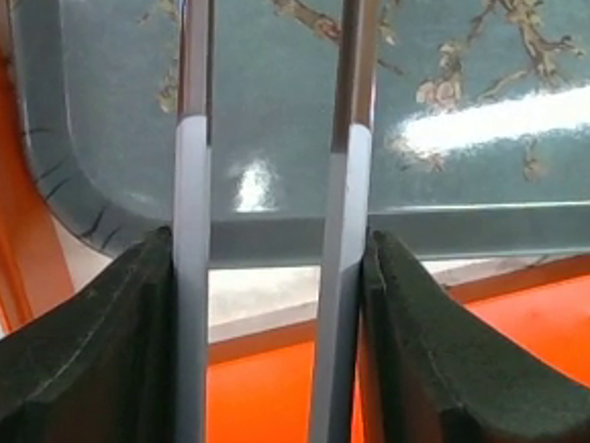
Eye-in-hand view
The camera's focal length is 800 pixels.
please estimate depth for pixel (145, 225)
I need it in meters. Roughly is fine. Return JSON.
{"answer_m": 0.27}
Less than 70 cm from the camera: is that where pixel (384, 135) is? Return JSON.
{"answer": true}
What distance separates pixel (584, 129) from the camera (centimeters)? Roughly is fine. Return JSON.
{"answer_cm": 27}
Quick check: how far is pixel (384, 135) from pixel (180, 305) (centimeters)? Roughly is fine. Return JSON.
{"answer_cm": 15}
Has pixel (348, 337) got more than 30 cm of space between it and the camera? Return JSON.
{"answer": false}
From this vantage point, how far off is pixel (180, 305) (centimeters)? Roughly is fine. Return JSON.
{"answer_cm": 13}
